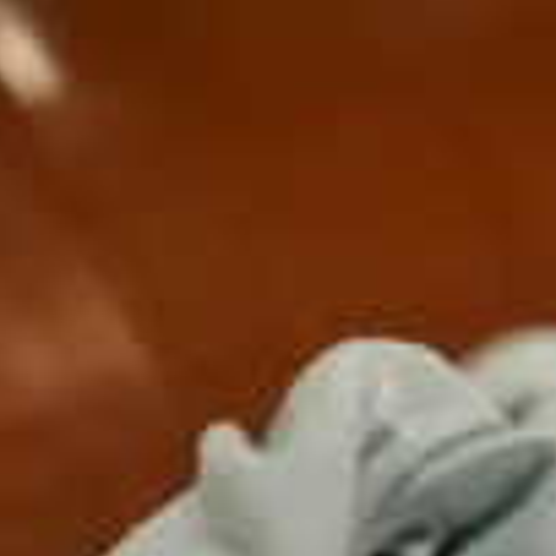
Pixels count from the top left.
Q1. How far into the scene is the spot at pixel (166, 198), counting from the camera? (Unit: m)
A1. 0.702 meters.

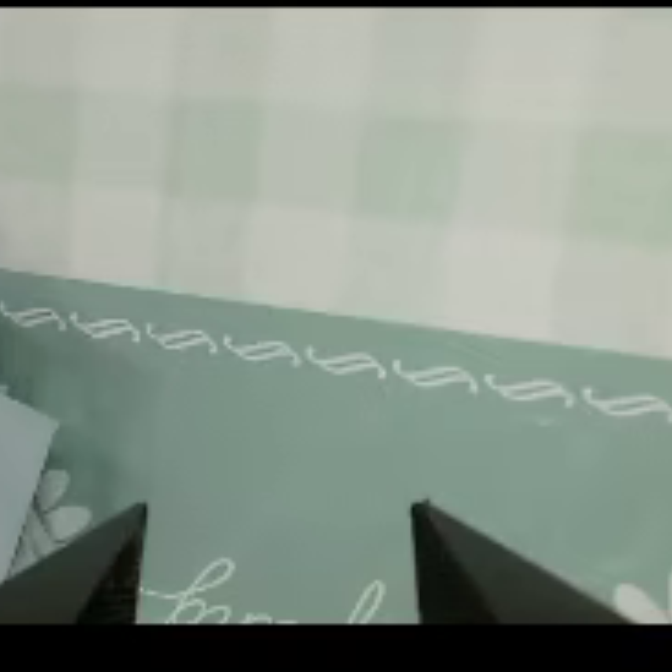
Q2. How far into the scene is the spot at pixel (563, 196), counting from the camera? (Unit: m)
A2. 0.314 meters.

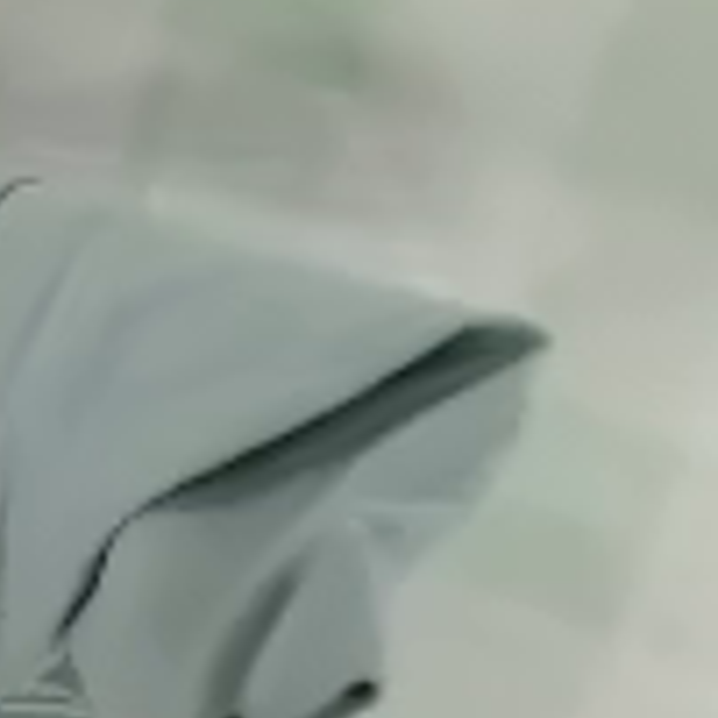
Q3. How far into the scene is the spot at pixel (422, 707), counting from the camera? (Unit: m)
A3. 0.328 meters.

